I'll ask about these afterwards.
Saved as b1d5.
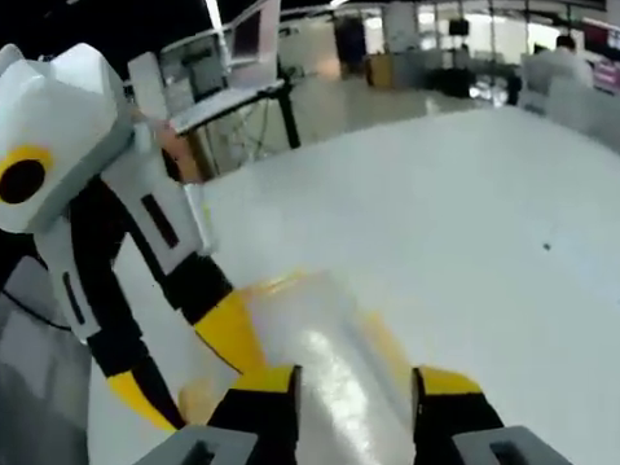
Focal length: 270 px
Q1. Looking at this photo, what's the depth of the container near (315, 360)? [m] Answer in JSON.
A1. {"answer_m": 0.21}

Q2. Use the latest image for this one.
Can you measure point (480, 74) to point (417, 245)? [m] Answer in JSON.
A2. {"answer_m": 5.09}

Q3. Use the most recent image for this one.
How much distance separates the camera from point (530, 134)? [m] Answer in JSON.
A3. {"answer_m": 0.48}

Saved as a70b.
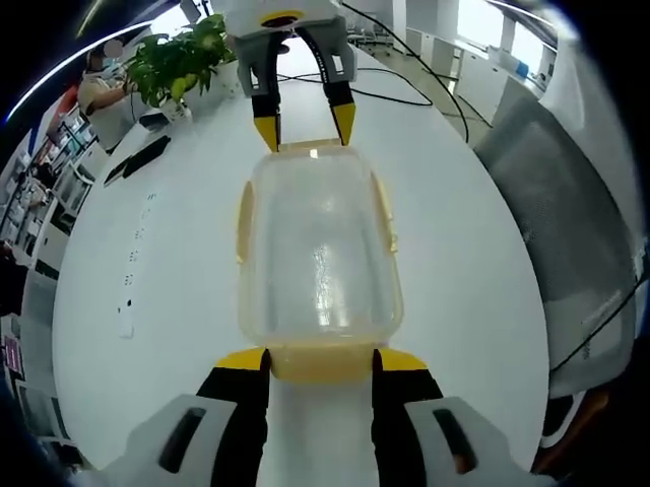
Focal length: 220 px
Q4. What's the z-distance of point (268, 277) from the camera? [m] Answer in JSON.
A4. {"answer_m": 0.20}

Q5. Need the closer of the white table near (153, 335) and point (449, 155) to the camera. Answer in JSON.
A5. {"answer": "white table near (153, 335)"}

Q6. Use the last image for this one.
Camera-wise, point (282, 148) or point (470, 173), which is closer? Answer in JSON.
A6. {"answer": "point (282, 148)"}

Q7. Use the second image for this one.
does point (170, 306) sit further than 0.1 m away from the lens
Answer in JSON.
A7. {"answer": true}

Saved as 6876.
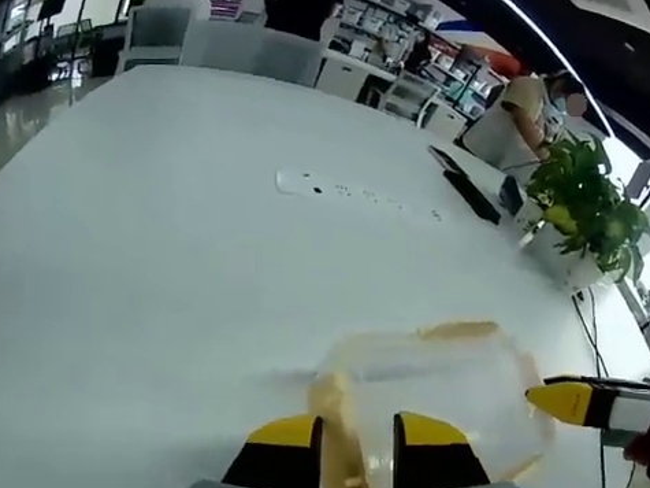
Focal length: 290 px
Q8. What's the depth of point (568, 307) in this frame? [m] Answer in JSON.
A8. {"answer_m": 0.46}

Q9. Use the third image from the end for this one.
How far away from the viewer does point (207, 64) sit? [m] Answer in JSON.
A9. {"answer_m": 4.54}

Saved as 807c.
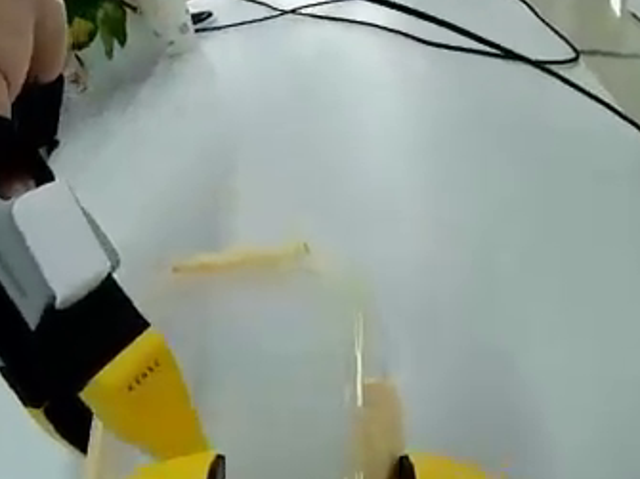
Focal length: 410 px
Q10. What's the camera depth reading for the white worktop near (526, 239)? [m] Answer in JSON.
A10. {"answer_m": 0.22}

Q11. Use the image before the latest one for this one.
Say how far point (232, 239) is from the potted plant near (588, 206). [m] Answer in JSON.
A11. {"answer_m": 0.64}

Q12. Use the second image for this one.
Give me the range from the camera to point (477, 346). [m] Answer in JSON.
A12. {"answer_m": 0.16}

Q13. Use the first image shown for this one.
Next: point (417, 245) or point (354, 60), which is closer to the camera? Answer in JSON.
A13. {"answer": "point (417, 245)"}

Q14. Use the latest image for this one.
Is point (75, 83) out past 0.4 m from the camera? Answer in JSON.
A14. {"answer": true}

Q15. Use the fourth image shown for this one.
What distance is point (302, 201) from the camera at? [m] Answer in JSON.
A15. {"answer_m": 0.28}

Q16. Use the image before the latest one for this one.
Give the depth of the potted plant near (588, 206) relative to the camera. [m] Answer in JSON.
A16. {"answer_m": 0.40}

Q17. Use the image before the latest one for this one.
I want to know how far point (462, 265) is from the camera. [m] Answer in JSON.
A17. {"answer_m": 0.37}

